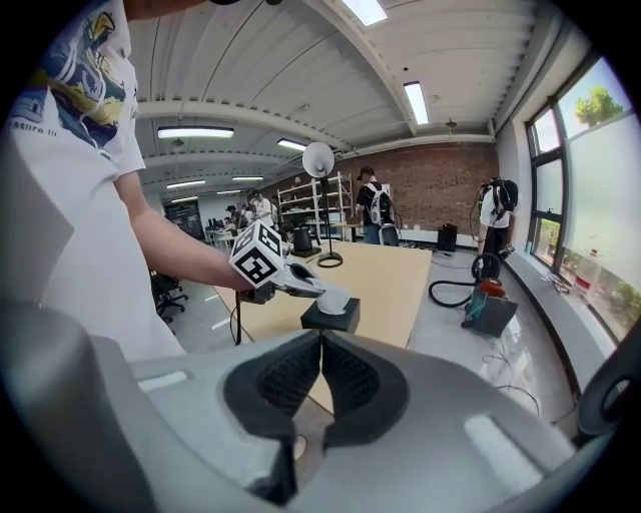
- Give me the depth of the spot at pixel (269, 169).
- 16.0 feet
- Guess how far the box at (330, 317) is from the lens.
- 1.1 feet
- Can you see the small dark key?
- no
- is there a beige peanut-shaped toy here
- no
